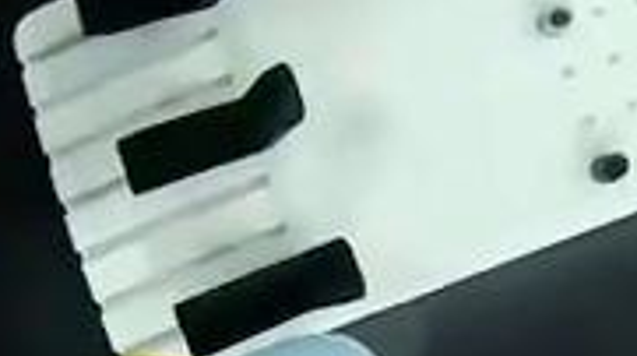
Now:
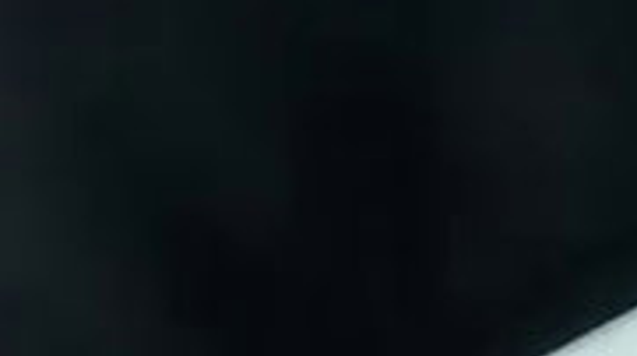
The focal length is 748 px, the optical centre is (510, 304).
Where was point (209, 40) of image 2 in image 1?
out of view
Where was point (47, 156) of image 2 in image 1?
out of view
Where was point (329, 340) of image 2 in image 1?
out of view
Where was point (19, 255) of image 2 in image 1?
out of view
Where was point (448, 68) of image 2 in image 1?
out of view
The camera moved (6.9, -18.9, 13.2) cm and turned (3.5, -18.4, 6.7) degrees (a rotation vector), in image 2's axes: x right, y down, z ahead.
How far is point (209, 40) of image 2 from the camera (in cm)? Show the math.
Match in image 1: out of view, so can't triangulate
Depth ≈ 13.9 cm
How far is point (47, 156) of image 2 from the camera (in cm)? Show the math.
Match in image 1: out of view, so can't triangulate
Depth ≈ 14.4 cm
